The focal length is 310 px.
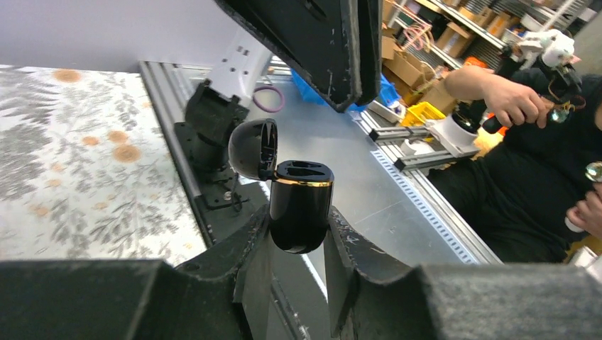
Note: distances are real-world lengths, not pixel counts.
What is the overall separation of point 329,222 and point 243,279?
0.05 metres

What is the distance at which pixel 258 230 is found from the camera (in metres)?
0.11

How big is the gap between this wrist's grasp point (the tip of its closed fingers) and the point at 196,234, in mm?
337

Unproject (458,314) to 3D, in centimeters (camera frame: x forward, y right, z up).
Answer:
(3.1, 1.6, -1.4)

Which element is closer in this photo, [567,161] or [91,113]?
[91,113]

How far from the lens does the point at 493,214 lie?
0.88 metres

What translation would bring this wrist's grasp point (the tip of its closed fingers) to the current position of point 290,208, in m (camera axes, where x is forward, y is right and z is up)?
(-0.048, -0.002, 0.007)

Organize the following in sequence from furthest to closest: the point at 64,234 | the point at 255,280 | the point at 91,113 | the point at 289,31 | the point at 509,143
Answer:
the point at 509,143, the point at 91,113, the point at 64,234, the point at 289,31, the point at 255,280

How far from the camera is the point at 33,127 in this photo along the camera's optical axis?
45.4 cm

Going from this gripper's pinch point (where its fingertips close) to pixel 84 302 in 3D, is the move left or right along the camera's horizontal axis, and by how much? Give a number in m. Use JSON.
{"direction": "left", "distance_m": 0.020}

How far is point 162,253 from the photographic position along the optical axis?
40.4 cm

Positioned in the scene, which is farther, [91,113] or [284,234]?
[91,113]

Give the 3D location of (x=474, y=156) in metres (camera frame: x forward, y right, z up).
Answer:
(1.004, 0.570, 0.056)

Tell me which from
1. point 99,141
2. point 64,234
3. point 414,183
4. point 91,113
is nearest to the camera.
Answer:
point 64,234

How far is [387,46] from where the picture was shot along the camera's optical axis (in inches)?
119.09

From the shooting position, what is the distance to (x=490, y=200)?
89.5 centimetres

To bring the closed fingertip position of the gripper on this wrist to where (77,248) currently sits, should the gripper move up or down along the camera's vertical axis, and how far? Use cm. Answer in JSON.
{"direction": "down", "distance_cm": 7.3}

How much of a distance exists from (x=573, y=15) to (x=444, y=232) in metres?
3.28

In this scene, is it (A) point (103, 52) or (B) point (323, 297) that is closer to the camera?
(B) point (323, 297)

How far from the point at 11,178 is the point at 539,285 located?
541 mm

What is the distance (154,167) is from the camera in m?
0.49

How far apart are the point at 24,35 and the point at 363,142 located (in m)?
0.72

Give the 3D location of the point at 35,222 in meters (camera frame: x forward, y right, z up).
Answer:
(0.368, -0.326, -0.060)

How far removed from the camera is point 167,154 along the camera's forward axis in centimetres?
52.1

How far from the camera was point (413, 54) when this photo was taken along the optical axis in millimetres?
3538

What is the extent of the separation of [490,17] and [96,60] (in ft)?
12.64

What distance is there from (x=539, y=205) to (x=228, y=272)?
1.01 m
